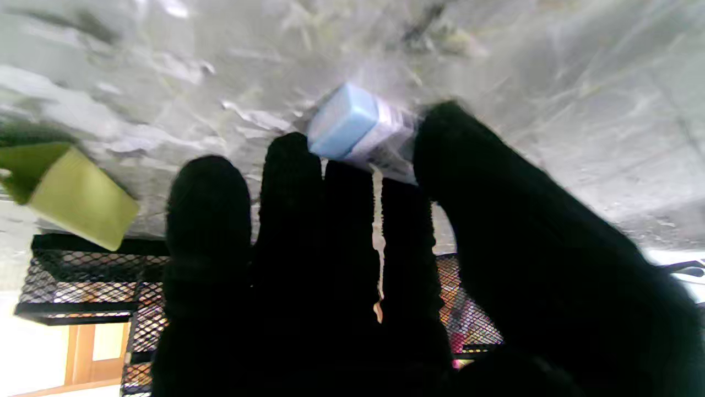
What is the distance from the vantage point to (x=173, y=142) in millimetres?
93

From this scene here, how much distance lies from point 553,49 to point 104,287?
0.808ft

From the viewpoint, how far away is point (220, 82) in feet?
0.24

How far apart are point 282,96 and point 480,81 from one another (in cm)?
5.2

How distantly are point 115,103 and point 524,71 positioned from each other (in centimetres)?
10.4

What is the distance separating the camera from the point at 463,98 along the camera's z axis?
0.08 meters

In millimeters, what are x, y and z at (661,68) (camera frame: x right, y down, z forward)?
(85, -35, 79)

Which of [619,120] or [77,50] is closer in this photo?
[77,50]

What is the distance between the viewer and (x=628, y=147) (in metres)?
0.12

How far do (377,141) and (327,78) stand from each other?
0.079 feet

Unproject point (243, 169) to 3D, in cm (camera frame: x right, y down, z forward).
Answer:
(-3.8, -1.2, 11.2)

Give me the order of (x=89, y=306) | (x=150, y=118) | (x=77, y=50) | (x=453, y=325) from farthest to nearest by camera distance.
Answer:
(x=453, y=325)
(x=89, y=306)
(x=150, y=118)
(x=77, y=50)

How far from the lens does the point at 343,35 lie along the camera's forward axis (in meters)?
0.06

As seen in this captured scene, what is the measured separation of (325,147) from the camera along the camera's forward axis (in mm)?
89

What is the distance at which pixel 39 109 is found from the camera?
0.07m

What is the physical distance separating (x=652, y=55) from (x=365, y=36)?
0.07 m

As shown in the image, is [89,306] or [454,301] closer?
[89,306]

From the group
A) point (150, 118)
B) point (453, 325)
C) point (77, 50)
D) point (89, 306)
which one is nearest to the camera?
point (77, 50)

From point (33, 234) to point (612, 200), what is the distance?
0.34 m

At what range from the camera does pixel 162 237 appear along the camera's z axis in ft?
0.60

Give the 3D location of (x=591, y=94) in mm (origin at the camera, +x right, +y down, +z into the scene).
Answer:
(72, -31, 87)

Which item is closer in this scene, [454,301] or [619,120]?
[619,120]

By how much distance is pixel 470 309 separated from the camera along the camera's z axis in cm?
29.4
